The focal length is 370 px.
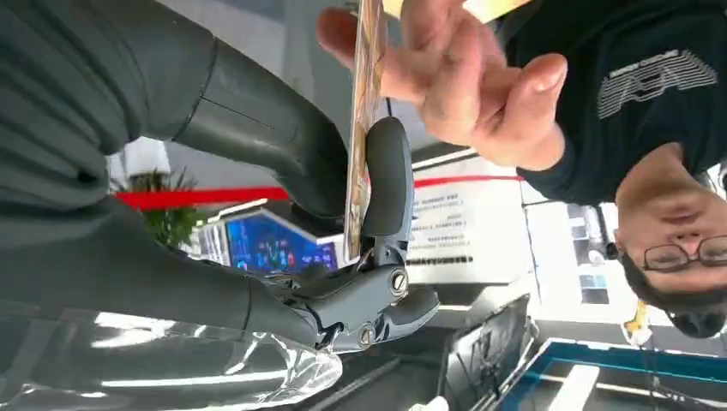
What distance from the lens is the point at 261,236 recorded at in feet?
15.780

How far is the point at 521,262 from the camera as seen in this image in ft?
15.010

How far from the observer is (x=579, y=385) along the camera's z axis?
3570 mm

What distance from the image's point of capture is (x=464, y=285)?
15.983ft

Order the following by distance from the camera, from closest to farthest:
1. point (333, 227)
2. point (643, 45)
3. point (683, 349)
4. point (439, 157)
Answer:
1. point (643, 45)
2. point (333, 227)
3. point (683, 349)
4. point (439, 157)

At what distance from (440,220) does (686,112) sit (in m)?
4.283

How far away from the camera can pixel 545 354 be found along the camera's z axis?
13.753 feet

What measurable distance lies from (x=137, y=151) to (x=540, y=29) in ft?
8.356

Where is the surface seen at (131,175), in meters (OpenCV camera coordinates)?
(-1.533, -0.219, 2.428)

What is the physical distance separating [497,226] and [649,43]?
417.8cm

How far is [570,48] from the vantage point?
707 millimetres

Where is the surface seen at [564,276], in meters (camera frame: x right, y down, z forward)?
(2.393, 0.812, 4.403)

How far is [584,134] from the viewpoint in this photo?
2.321 feet

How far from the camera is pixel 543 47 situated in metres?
0.748

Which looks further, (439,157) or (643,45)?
(439,157)

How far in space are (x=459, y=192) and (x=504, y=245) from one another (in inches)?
34.32

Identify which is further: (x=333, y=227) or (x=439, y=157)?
(x=439, y=157)

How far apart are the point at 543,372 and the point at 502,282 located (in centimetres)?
111.7

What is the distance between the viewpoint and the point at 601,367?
148.64 inches

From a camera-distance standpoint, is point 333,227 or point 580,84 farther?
point 333,227

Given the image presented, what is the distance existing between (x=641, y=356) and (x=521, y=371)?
1.192 metres

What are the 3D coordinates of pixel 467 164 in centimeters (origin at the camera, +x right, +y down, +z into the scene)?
(138.9, -58.4, 497.7)

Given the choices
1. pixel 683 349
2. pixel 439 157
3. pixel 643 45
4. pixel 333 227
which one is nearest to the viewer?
pixel 643 45
